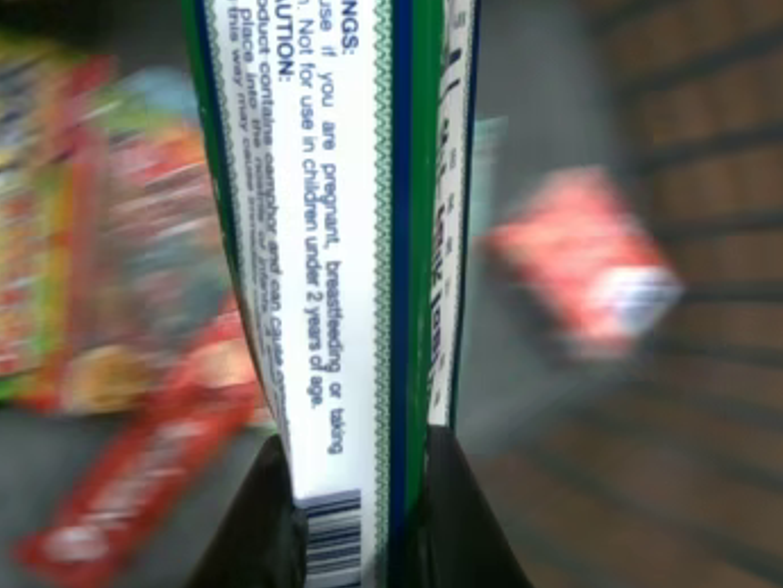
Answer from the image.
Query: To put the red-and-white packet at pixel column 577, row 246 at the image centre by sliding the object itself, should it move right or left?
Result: left
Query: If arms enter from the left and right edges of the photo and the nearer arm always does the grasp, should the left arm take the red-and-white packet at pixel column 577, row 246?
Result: no
